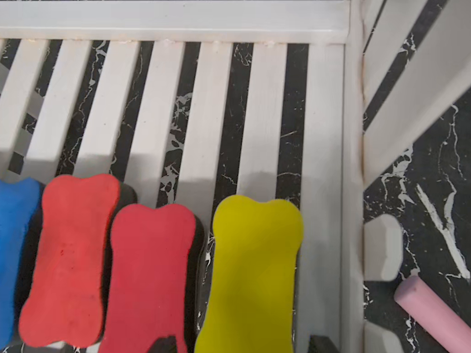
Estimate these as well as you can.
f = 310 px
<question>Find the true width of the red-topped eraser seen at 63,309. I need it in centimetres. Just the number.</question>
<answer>3.3</answer>
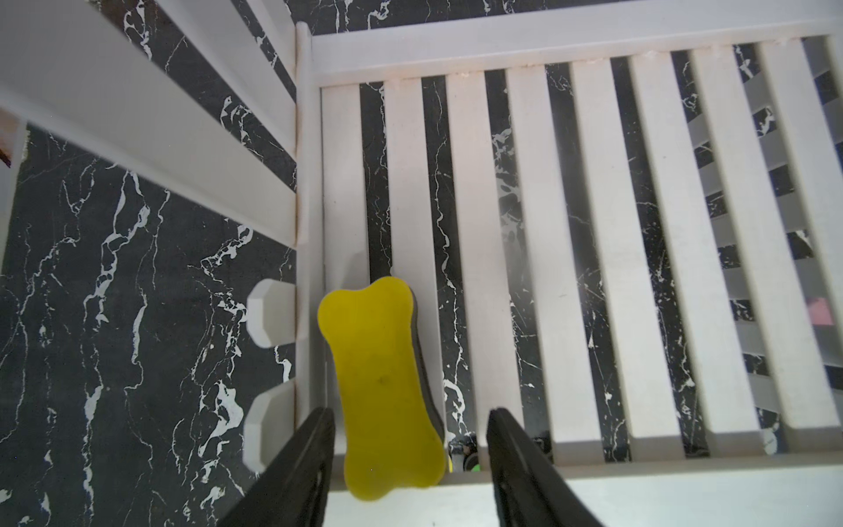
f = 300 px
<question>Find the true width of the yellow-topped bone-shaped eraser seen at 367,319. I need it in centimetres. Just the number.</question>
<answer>3.2</answer>
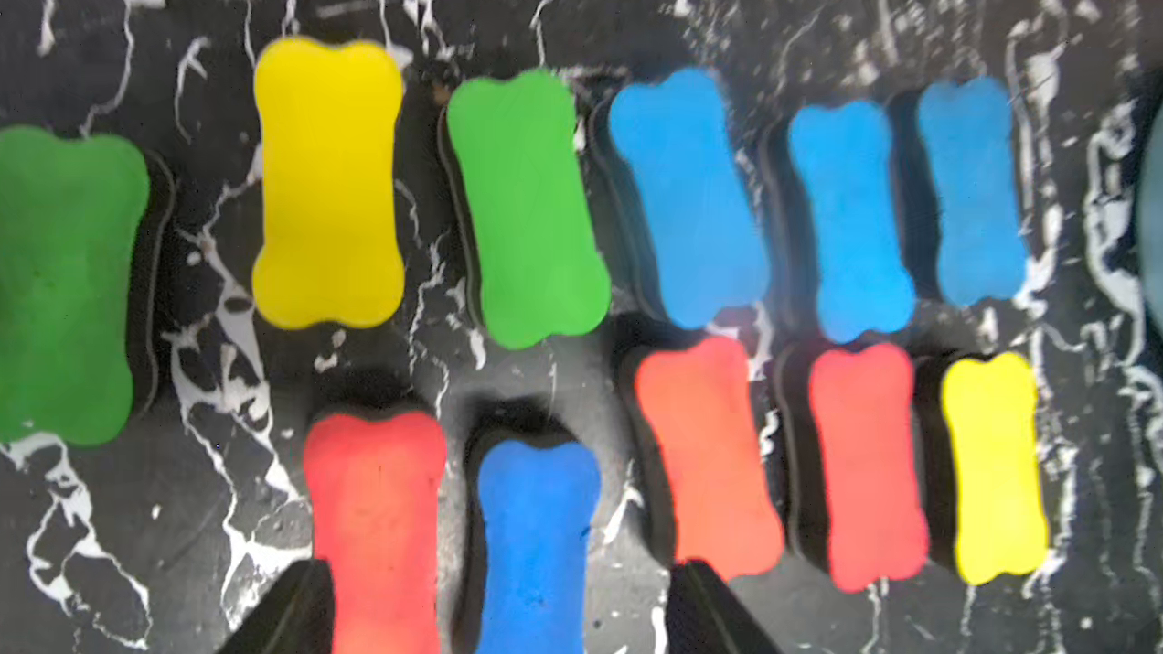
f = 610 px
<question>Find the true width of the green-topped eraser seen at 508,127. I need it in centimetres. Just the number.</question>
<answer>3.6</answer>
